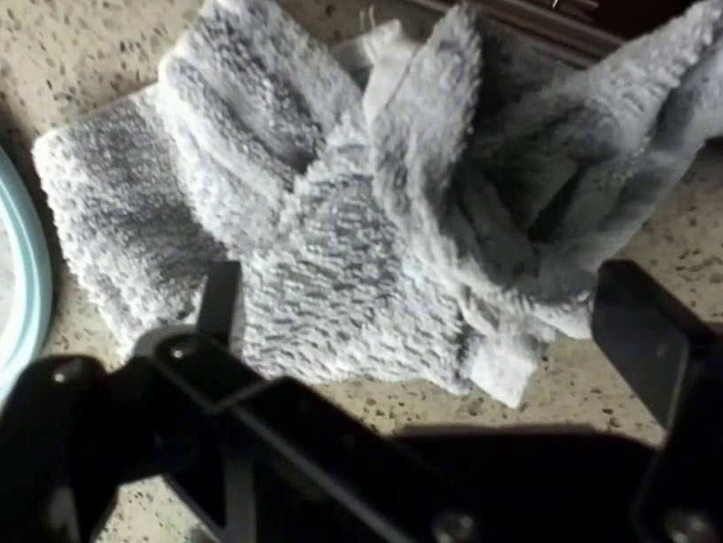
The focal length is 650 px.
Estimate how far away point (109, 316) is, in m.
0.23
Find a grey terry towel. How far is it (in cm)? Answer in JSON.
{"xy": [422, 178], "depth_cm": 15.6}
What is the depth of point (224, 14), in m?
0.18
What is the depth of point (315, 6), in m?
0.20
